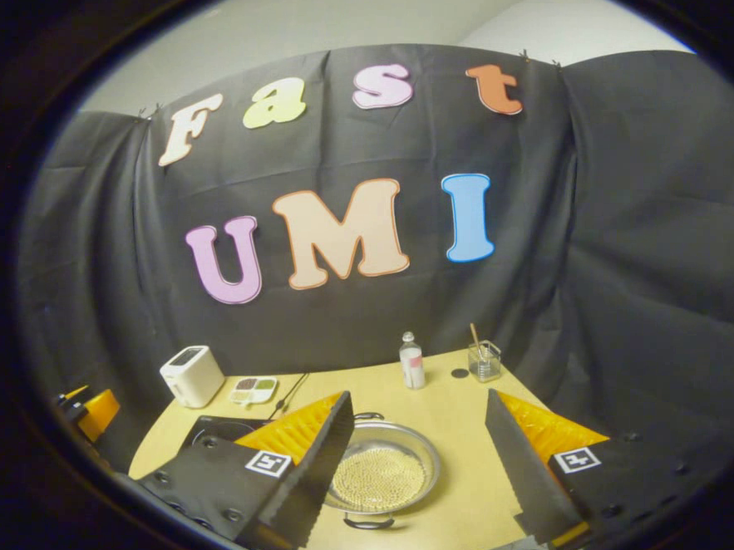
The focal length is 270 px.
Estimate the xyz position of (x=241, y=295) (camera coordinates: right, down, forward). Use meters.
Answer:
(-0.419, 0.071, 0.811)

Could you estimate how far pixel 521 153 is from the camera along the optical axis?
753 mm

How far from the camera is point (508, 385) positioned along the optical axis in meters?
0.59

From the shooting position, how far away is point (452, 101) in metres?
0.71

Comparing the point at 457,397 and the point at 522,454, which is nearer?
the point at 522,454

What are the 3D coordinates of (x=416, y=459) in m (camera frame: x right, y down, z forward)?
(0.076, 0.421, 0.407)

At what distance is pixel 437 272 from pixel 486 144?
1.763ft

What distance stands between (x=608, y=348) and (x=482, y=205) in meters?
0.70

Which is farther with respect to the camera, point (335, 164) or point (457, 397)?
point (335, 164)

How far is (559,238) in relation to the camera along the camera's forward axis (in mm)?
776

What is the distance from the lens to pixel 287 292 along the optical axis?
817 millimetres

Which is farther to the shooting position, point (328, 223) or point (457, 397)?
point (328, 223)

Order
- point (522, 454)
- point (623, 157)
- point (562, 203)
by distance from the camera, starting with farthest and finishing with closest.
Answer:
1. point (562, 203)
2. point (623, 157)
3. point (522, 454)

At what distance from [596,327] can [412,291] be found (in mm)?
661

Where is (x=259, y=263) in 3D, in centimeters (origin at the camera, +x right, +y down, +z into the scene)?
(-34.3, -4.1, 79.7)

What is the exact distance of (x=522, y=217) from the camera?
30.36 inches

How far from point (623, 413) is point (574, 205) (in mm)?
877

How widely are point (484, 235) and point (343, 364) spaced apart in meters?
0.68

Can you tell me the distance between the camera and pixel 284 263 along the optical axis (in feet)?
2.63

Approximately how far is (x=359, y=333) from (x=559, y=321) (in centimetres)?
76.3

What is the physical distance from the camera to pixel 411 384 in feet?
2.24

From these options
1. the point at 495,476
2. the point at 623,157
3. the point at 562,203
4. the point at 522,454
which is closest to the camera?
the point at 522,454

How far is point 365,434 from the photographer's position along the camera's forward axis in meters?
0.48
